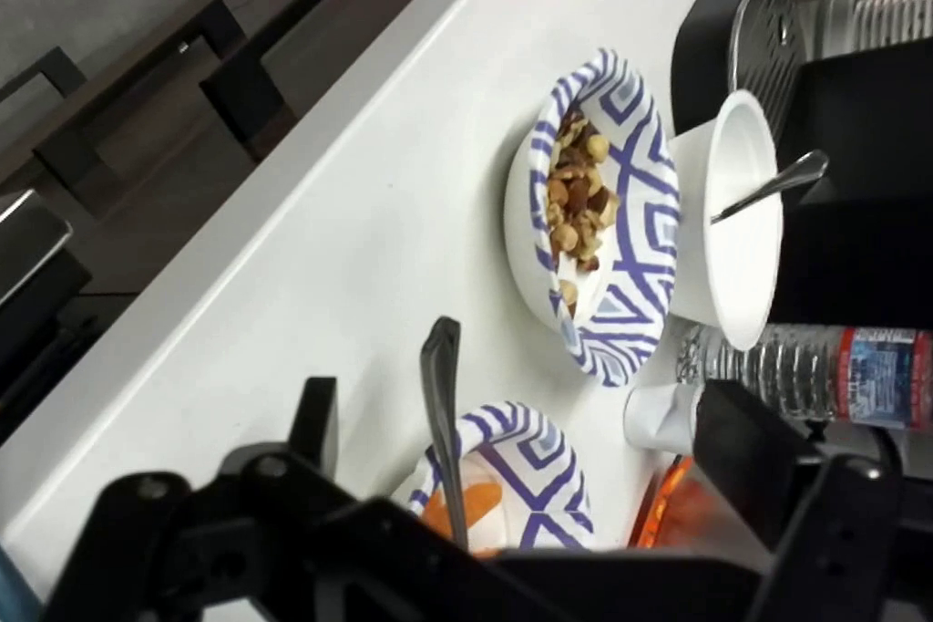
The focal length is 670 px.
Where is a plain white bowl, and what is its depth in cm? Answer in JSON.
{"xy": [707, 270], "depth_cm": 35.3}
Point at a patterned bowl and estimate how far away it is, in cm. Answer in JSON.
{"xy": [614, 329], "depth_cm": 34.6}
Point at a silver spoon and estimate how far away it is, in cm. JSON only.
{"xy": [804, 171], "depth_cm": 44.9}
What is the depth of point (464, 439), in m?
0.234
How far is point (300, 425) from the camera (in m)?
0.132
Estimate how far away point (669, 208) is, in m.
0.360
